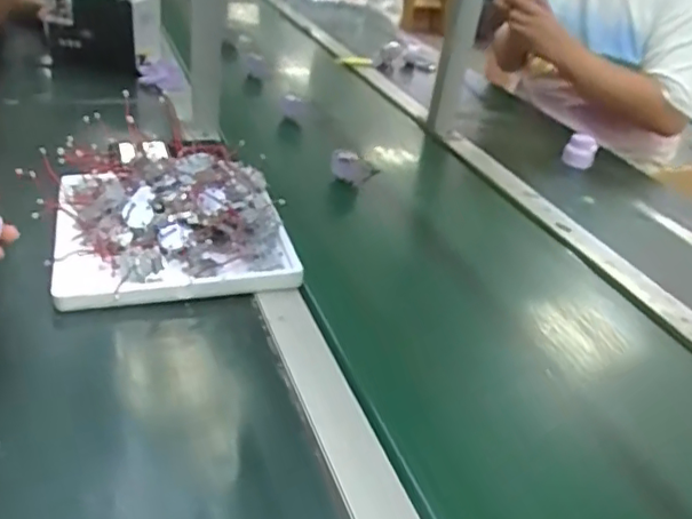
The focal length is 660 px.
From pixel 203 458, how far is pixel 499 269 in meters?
0.976

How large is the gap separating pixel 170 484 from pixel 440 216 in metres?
0.937

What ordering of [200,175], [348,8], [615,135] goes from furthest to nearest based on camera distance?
[348,8], [615,135], [200,175]

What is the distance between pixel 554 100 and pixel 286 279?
3.109 ft

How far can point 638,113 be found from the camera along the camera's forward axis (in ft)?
4.028

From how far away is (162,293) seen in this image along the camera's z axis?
66.2 cm

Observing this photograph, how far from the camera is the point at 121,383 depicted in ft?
1.855

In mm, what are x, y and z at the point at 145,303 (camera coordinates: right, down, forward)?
(-201, 44, 662)

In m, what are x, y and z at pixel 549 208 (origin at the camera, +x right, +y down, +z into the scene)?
(0.303, -0.076, 0.982)

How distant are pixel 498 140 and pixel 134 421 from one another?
1140 millimetres

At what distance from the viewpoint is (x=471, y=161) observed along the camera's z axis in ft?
4.114

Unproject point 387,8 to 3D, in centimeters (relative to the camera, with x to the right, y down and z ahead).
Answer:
(14.3, -87.0, 228.9)

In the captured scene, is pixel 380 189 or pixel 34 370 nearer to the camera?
pixel 34 370

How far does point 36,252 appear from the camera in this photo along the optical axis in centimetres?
68.1

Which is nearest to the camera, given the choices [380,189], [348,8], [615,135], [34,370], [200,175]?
[34,370]

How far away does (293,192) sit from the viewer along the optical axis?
0.975 m

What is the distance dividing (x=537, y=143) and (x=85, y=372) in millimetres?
1148

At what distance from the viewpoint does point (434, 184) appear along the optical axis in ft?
4.175

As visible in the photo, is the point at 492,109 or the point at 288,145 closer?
the point at 288,145

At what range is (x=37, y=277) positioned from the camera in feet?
2.176

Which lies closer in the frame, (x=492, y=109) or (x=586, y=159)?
(x=586, y=159)

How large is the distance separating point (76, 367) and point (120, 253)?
160 mm

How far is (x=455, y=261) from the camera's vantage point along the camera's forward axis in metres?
1.397
